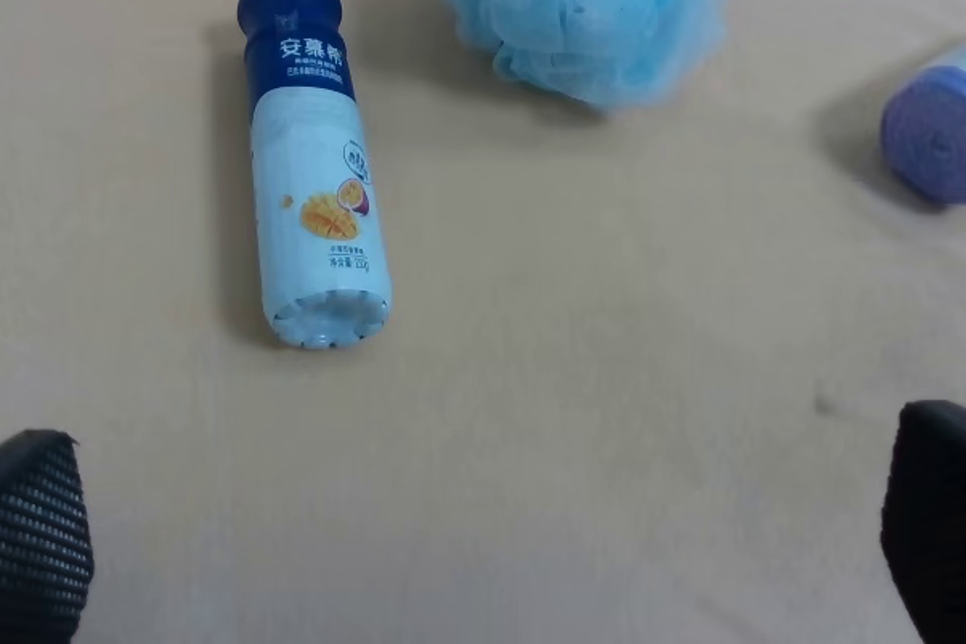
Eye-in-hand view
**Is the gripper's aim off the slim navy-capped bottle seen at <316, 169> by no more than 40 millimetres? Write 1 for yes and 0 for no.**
0

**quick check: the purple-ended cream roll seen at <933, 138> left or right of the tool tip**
right

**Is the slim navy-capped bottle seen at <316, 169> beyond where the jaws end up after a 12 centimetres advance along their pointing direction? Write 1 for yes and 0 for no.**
1

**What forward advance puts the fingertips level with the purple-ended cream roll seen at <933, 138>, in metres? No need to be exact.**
0.31

